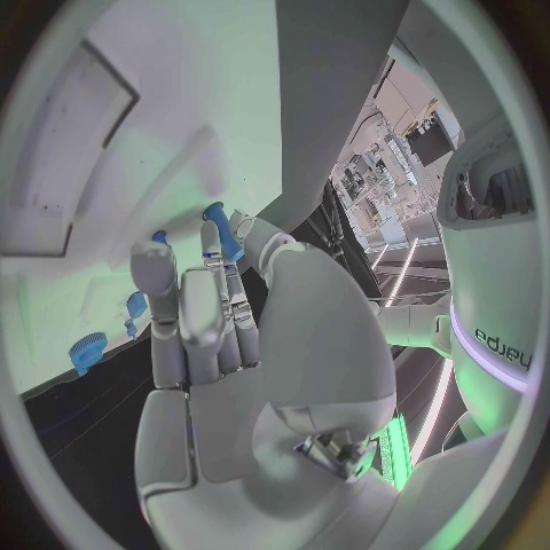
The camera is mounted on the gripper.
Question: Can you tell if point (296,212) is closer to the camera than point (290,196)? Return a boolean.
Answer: false

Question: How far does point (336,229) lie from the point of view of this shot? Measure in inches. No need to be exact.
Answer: around 25 inches

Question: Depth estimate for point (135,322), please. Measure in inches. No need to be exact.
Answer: around 8 inches

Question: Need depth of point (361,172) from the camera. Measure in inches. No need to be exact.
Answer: around 109 inches

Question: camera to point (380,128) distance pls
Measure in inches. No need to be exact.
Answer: around 53 inches

